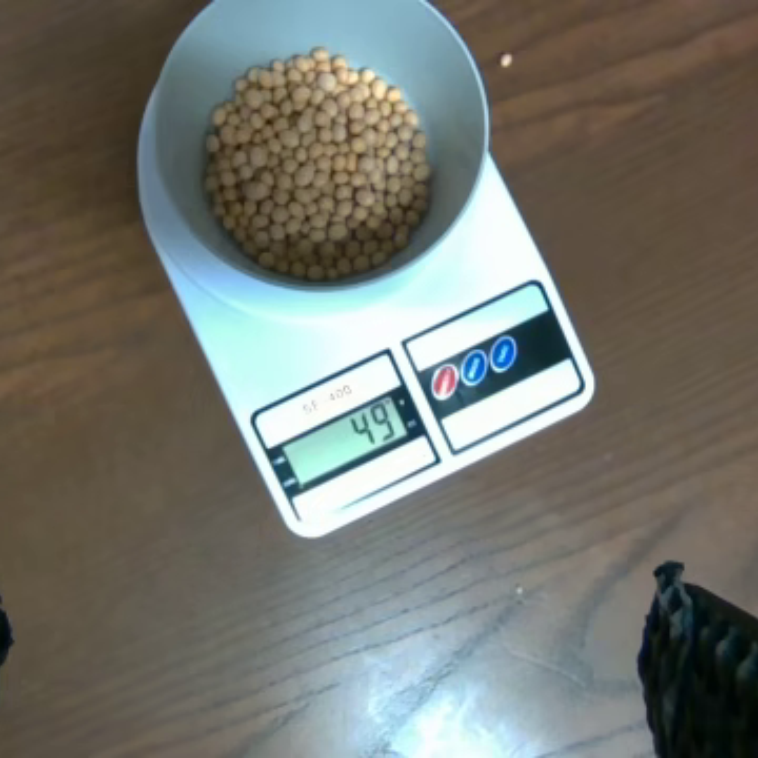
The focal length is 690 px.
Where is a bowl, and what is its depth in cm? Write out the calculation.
Pixel: (392, 34)
Endpoints: (154, 145), (487, 145)
Size in pixels = 487 − 154 = 333 px
Physical size ≈ 11.9 cm
Distance = focal length × physical size ÷ size in pixels = 690 × 11.9 ÷ 333 = 24.7 cm
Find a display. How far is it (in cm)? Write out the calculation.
Pixel: (363, 432)
Endpoints: (290, 467), (398, 414)
Size in pixels = √((398 − 290)² + (467 − 414)²) = 120 px
Physical size ≈ 5.2 cm
Distance = focal length × physical size ÷ size in pixels = 690 × 5.2 ÷ 120 = 29.9 cm
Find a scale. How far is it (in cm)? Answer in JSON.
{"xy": [392, 375], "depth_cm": 29.8}
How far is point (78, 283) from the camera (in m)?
0.319
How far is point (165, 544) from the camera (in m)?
0.312
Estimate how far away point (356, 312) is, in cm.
29.5
